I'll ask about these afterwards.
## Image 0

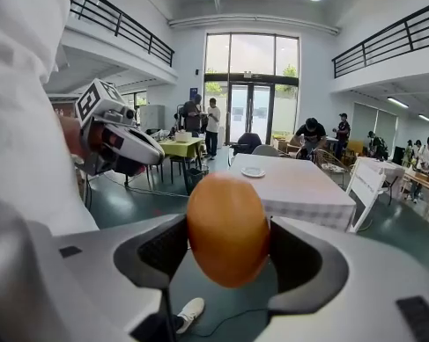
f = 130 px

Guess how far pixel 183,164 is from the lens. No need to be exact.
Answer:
1.8 m.
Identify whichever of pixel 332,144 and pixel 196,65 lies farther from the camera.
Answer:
Pixel 196,65.
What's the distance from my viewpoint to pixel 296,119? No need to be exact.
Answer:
4.0 m.
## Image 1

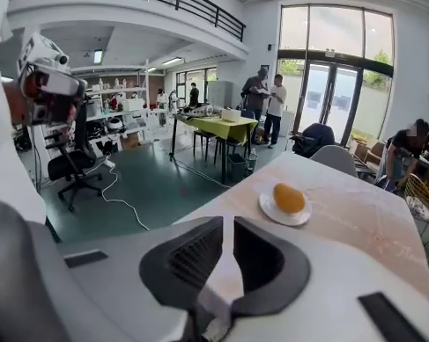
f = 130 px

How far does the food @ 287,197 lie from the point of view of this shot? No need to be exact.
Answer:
0.3 m.
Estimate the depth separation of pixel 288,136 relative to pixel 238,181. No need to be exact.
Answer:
1.9 m.
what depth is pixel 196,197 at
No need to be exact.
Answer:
1.5 m.
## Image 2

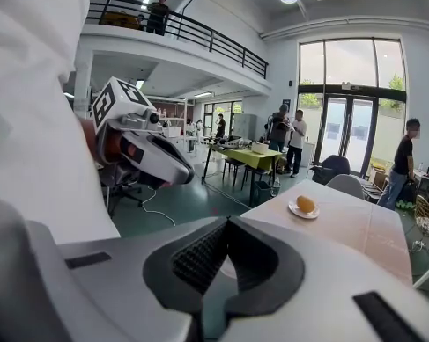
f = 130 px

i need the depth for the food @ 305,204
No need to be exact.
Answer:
0.5 m.
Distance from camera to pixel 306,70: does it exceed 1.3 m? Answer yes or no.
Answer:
Yes.
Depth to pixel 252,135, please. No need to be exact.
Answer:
5.1 m.
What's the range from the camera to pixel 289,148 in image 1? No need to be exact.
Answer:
2.9 m.
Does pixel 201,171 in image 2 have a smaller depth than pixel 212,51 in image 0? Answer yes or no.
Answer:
Yes.
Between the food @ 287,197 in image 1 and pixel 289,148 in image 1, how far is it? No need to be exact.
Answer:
3.1 m.
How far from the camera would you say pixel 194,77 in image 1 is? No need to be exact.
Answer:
5.2 m.
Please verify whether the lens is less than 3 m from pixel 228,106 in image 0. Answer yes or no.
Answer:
No.
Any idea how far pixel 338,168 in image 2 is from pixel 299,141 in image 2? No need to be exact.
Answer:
1.4 m.
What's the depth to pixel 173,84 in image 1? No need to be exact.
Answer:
5.4 m.
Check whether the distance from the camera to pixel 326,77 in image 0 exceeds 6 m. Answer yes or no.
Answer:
No.
